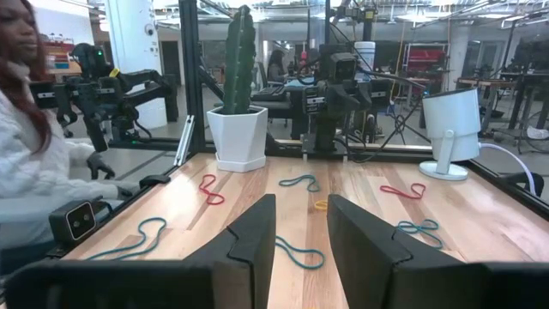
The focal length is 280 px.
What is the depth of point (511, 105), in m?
3.909
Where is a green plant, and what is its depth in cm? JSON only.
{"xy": [238, 52], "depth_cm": 60.2}
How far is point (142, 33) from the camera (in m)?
3.363
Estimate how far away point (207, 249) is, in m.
0.064
